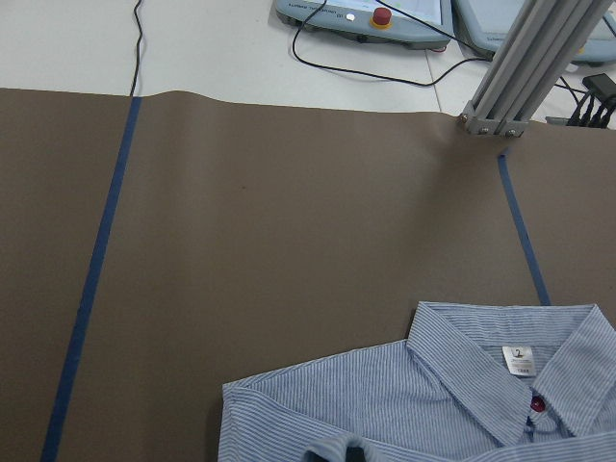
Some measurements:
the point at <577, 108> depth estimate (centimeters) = 60.1
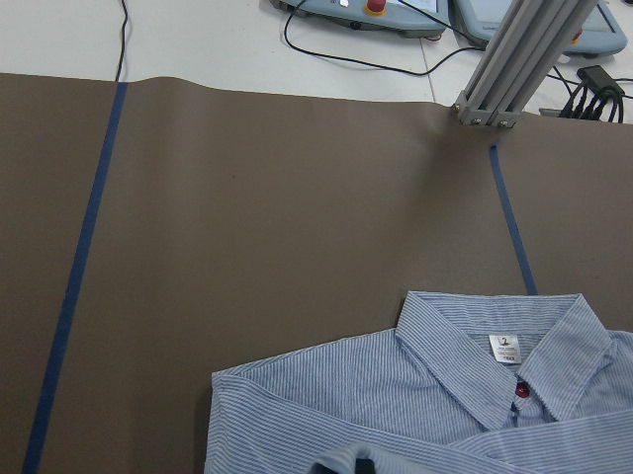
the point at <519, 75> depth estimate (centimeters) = 46.3
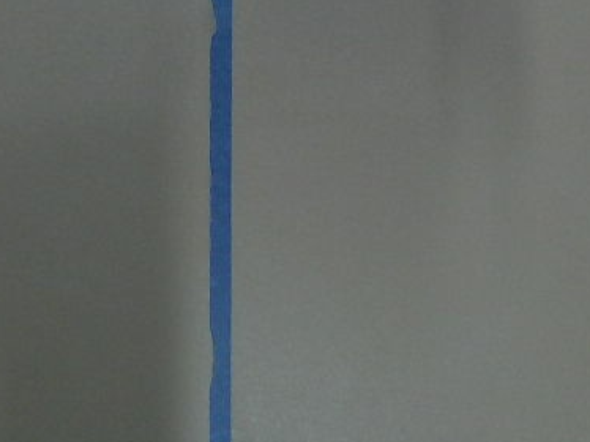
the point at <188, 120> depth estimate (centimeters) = 32.7
